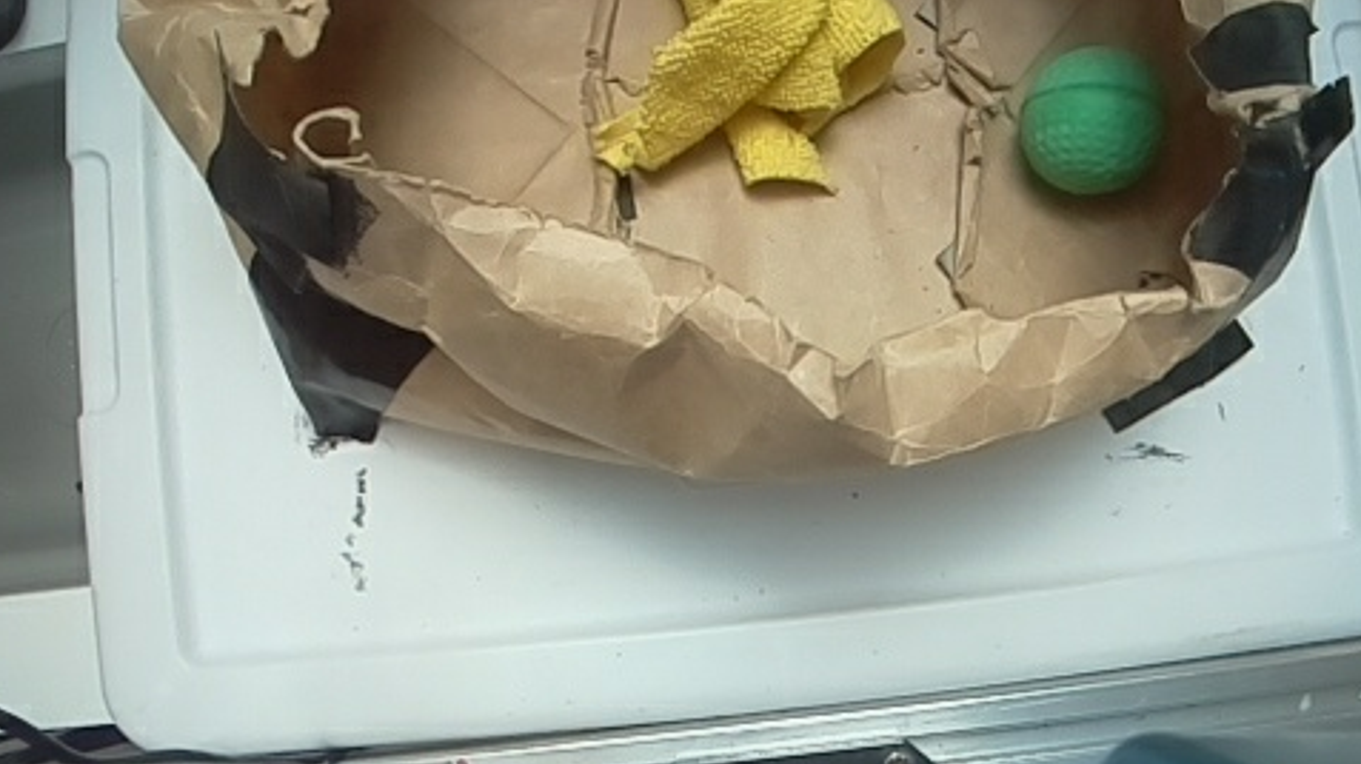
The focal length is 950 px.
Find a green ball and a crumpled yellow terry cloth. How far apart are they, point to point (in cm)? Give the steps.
Green ball: pixel (1094, 118), depth ~ 25.1 cm
Crumpled yellow terry cloth: pixel (754, 15), depth ~ 23.9 cm
Gap in the image plane ~ 9.6 cm
Depth gap = 25.1 - 23.9 = 1.2 cm
Straight-line distance = sqrt(gap in the image plane**2 + depth gap**2) = sqrt(9.6**2 + 1.2**2) = 9.7 cm
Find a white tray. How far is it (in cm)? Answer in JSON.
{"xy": [683, 588], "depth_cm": 27.5}
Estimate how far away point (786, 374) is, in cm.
18.1
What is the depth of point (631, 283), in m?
0.18
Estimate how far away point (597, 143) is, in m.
0.27
